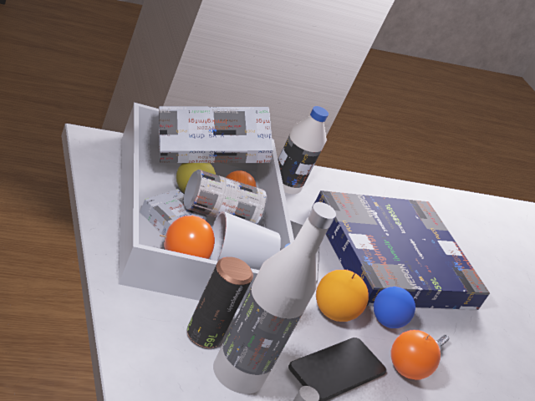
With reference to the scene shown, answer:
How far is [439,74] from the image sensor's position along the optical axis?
4913mm

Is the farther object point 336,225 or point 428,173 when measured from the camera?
point 428,173

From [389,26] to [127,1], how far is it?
4.600 feet

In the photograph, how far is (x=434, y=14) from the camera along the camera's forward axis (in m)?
4.834

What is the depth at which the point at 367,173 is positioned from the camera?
3802 mm

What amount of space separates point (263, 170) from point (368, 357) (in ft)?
1.373

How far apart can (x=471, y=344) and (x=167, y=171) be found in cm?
59.1

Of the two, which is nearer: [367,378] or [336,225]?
[367,378]

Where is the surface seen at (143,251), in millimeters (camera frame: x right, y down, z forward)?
(-175, 71, 1301)

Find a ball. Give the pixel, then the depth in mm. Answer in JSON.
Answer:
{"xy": [394, 307], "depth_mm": 1449}

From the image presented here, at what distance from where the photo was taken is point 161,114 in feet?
5.002

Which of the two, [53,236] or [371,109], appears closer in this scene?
[53,236]

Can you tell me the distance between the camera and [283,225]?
1.488 m

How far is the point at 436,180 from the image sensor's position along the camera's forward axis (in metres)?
3.982

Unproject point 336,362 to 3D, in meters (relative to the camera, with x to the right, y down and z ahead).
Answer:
(0.102, 0.240, 1.365)

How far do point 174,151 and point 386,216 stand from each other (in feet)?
1.380

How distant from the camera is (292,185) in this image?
167.9 centimetres

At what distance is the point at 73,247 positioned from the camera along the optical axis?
278.4cm
